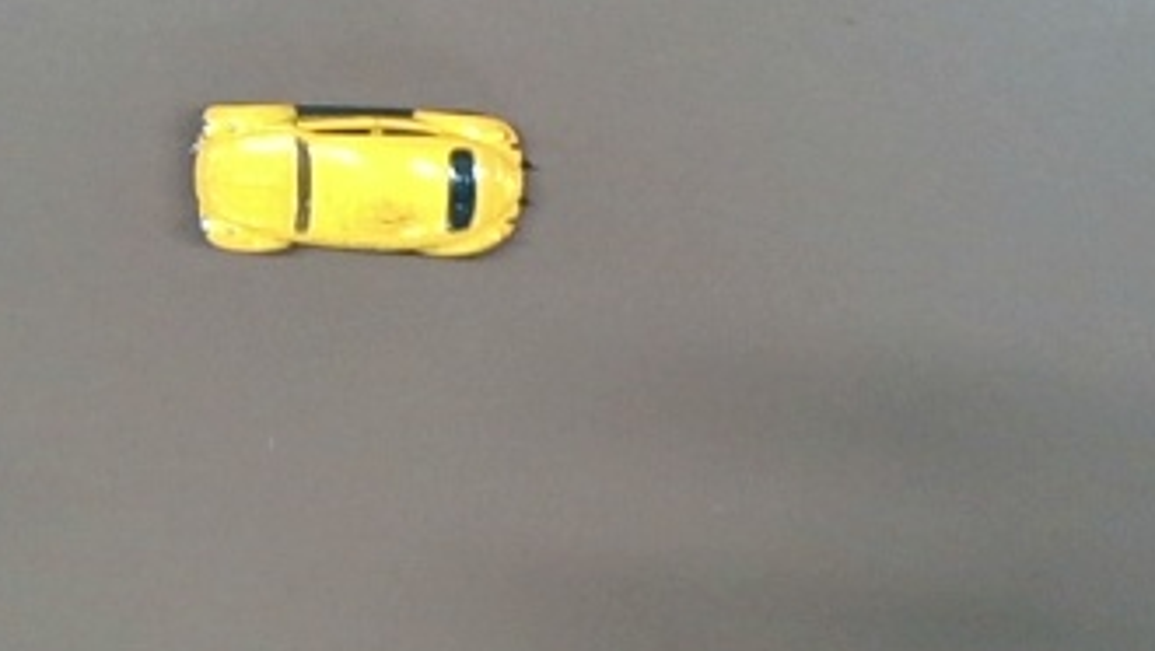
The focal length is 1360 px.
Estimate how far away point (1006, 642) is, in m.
0.482
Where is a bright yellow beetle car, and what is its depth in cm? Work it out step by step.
Position in the image: (341, 176)
Edge pixels: (197, 176), (522, 182)
Size in pixels = √((522 − 197)² + (182 − 176)²) = 325 px
True size ≈ 10.3 cm
Depth = focal length × true size ÷ size in pixels = 1360 × 10.3 ÷ 325 = 43.1 cm
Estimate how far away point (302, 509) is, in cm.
48.0
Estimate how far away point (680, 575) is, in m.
0.480
